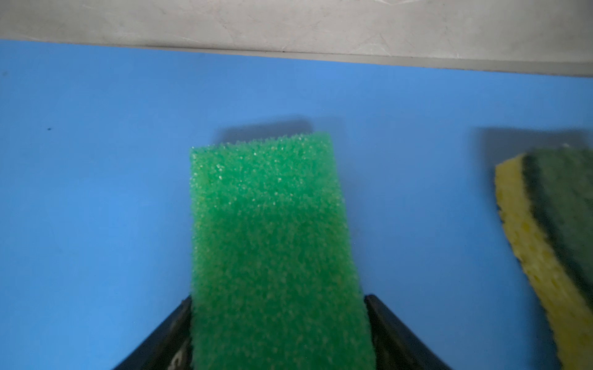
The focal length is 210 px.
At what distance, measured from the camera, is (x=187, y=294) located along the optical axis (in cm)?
9.9

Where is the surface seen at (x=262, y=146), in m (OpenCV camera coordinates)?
(-0.010, -0.016, 0.095)

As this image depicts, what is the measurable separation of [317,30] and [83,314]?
37.3 cm

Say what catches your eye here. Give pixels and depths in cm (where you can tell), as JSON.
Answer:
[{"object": "yellow underside", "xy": [536, 255]}, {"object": "bright green coarse-pored rectangular sponge", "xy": [272, 240], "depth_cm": 8.4}]

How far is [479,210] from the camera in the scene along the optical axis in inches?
4.41

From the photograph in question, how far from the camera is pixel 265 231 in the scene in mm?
85

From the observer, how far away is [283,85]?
131 millimetres

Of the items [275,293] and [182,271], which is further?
[182,271]

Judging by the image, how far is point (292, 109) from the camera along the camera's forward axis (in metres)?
0.126

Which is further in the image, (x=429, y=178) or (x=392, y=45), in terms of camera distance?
(x=392, y=45)

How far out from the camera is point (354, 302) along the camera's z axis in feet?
0.257

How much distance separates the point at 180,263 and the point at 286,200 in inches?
2.43

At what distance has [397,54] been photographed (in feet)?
1.103

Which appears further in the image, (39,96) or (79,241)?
(39,96)

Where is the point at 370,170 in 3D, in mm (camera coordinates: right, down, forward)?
(49, -7, 117)

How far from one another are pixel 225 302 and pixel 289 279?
0.97 inches

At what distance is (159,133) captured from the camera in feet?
0.398

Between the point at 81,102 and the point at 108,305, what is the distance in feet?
0.367
